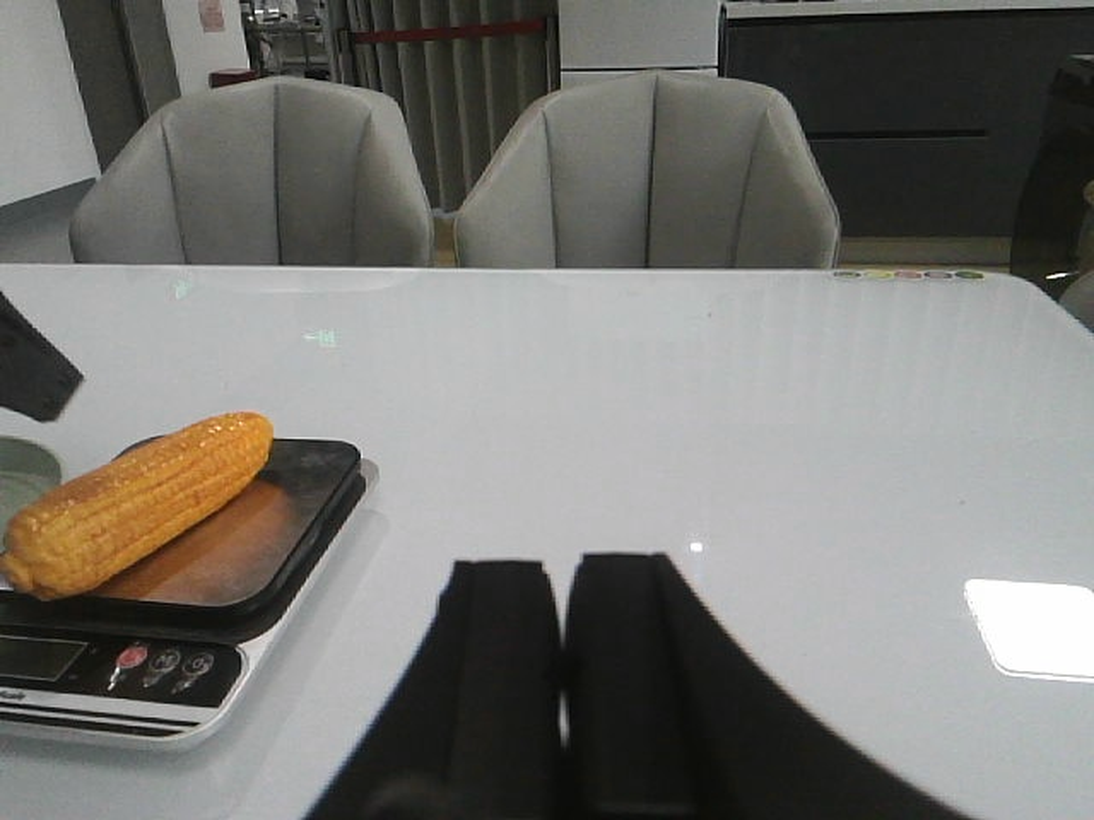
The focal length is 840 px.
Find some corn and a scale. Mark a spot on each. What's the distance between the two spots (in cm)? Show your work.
Corn: at (115, 513), depth ≈ 36.3 cm
Scale: at (139, 661), depth ≈ 34.2 cm
Offset across the image ≈ 6.0 cm
Depth offset = 36.3 - 34.2 = 2.1 cm
Straight-line distance = √(offset across the image² + depth offset²) = √(6.0² + 2.1²) = 6.4 cm
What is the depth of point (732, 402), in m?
0.594
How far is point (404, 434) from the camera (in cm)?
56.8
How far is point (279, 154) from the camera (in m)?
1.214
